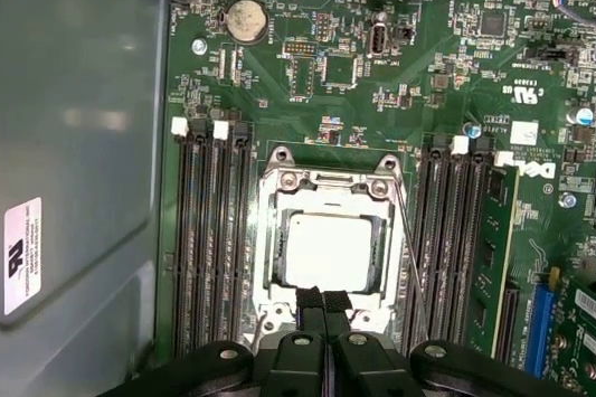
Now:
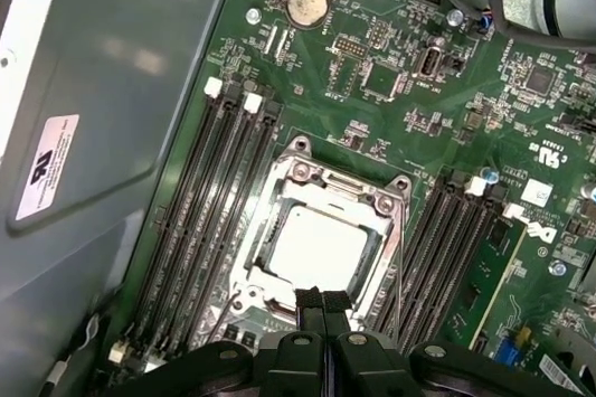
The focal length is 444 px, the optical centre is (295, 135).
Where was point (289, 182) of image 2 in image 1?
[280, 195]
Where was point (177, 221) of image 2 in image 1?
[187, 263]
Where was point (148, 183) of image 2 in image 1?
[148, 235]
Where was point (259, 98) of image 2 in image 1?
[226, 124]
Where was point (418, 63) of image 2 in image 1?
[369, 43]
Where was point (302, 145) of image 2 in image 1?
[283, 155]
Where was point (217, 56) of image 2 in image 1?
[177, 95]
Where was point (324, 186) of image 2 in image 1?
[315, 188]
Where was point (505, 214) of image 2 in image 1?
[497, 163]
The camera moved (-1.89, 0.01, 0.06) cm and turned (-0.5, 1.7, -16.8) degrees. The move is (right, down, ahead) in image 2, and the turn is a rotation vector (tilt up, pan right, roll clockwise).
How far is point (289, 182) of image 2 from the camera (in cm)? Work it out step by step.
Match in image 1: (280, 195)
Lens distortion: small
With the camera's turn undone = (280, 195) rotated by (0.5, -1.7, 16.8) degrees = (251, 182)
Shift in x = 251 - 289 = -38 px
Pixels from centre = 251 - 295 = -44 px
Depth = (focal length * move right - pixels from centre * move ahead) / shift = (444 * (-1.89) - (-44) * 0.06) / (-38) = (-839.16 - (-2.64)) / (-38) = -836.52 / (-38) = 22.0 cm
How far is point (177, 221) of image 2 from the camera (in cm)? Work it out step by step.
Match in image 1: (187, 263)
Lens distortion: small
With the camera's turn undone = (187, 263) rotated by (0.5, -1.7, 16.8) degrees = (141, 221)
Shift in x = 141 - 177 = -36 px
Pixels from centre = 141 - 295 = -154 px
Depth = (focal length * move right - pixels from centre * move ahead) / shift = (444 * (-1.89) - (-154) * 0.06) / (-36) = (-839.16 - (-9.24)) / (-36) = -829.92 / (-36) = 23.1 cm
